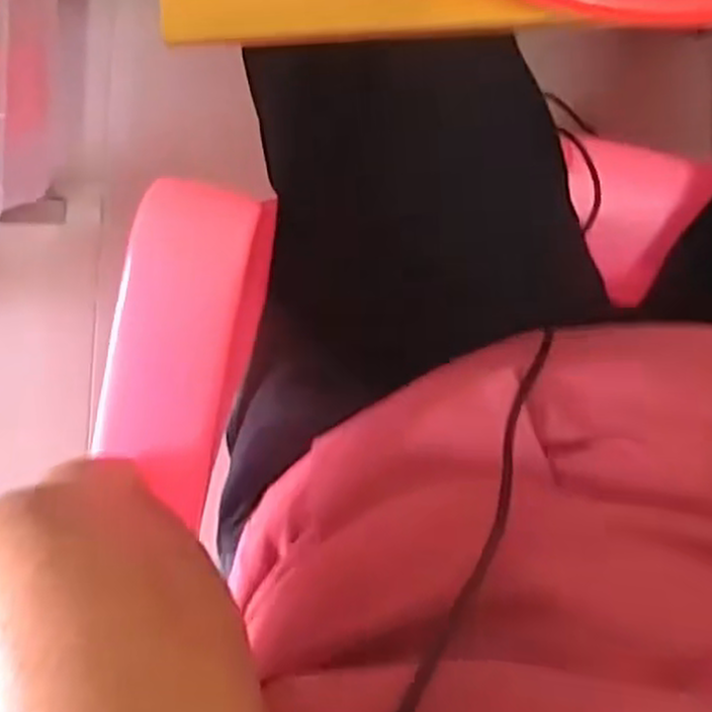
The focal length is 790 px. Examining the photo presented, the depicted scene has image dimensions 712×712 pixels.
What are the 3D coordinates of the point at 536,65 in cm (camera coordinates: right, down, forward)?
(17.4, -28.5, 76.0)

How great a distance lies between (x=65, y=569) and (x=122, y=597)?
18 mm

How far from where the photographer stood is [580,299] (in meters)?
0.471

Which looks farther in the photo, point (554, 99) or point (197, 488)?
point (554, 99)

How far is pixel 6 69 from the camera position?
1.424 feet

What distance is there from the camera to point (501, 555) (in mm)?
273

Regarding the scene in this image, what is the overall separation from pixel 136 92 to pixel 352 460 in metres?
0.610

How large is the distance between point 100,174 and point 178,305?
576 millimetres

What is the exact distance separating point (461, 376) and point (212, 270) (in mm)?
122

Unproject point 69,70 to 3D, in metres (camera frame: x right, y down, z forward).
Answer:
(-0.296, -0.293, 0.741)

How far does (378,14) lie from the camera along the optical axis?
1.020ft

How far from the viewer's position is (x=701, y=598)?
267mm

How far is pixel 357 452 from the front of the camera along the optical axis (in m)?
0.360

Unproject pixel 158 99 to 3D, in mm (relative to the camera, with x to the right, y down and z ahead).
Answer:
(-223, -290, 834)

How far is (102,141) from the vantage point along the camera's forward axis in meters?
0.798

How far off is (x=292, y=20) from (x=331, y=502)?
0.671ft

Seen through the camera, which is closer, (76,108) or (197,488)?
(197,488)

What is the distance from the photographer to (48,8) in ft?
1.775

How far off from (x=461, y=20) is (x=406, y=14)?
0.074 ft

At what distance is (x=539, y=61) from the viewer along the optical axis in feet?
2.483
